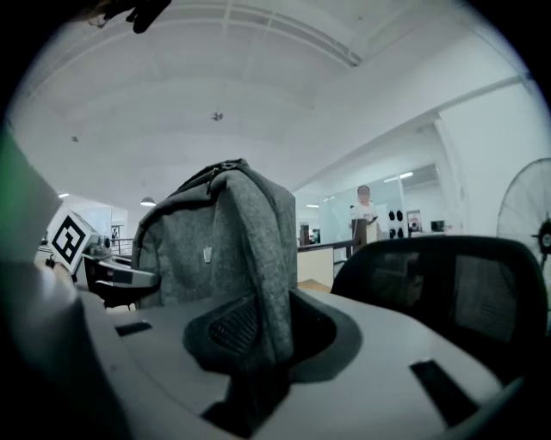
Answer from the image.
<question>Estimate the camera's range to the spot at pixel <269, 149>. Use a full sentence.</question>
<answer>Along the camera's viewing axis, the spot at pixel <269, 149> is 139.8 in out.</answer>
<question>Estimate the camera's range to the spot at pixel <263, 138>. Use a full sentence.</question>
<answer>Along the camera's viewing axis, the spot at pixel <263, 138> is 121.7 in out.</answer>
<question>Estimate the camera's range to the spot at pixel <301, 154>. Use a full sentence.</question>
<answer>Along the camera's viewing axis, the spot at pixel <301, 154> is 99.5 in out.</answer>
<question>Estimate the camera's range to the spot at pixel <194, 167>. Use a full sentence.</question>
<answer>Along the camera's viewing axis, the spot at pixel <194, 167> is 151.7 in out.</answer>
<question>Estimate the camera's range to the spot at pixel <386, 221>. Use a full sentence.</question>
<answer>Along the camera's viewing axis, the spot at pixel <386, 221> is 103.3 in out.</answer>
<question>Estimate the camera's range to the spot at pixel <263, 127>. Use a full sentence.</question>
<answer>Along the camera's viewing axis, the spot at pixel <263, 127> is 105.7 in out.</answer>
